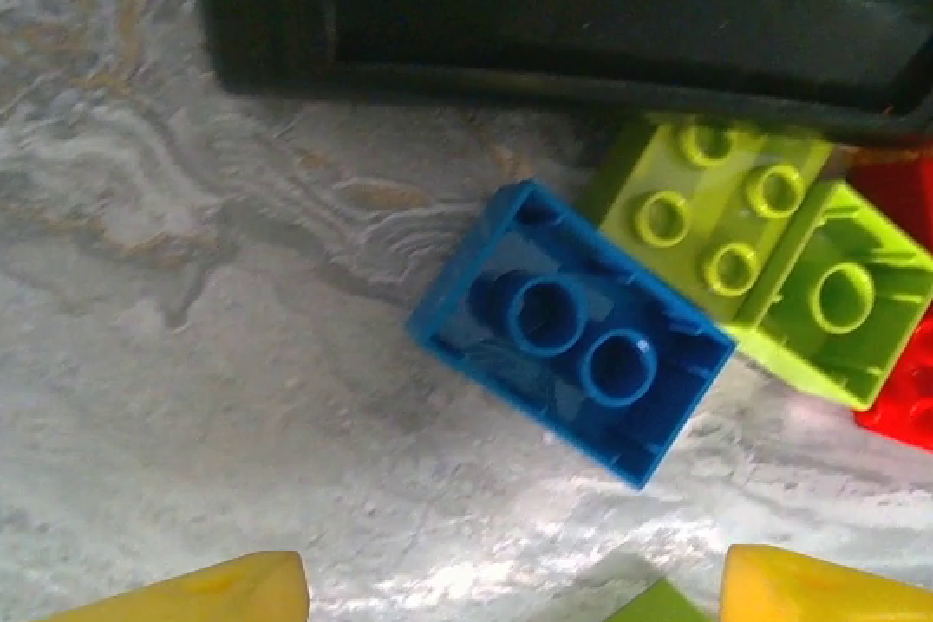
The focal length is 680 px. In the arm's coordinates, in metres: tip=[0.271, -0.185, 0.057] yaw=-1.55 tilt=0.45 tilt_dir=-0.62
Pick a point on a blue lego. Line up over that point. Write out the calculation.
Blue lego: at (540, 311)
Going straight down, the gripper lands at: (450, 489)
Error right in the image ≈ 0.013 m
Error up in the image ≈ 0.037 m
Image right, in the arm's axes = (cos(yaw), sin(yaw)) = (cos(-1.55), sin(-1.55)) = (0.021, -1.000)
Image up, in the arm's axes = (-sin(yaw), cos(yaw)) = (1.000, 0.021)
Move = error right × image right + error up × image up = 0.013 × (0.021, -1.000) + 0.037 × (1.000, 0.021) = (0.037, -0.012) m
Goal = tip + move = (0.271, -0.185) + (0.037, -0.012) = (0.308, -0.197) m
Distance to move = √(0.037² + (-0.012)²) = 0.039 m
Lined up before the move (within 0.02 m)? 0.039 ≥ 0.02, so no
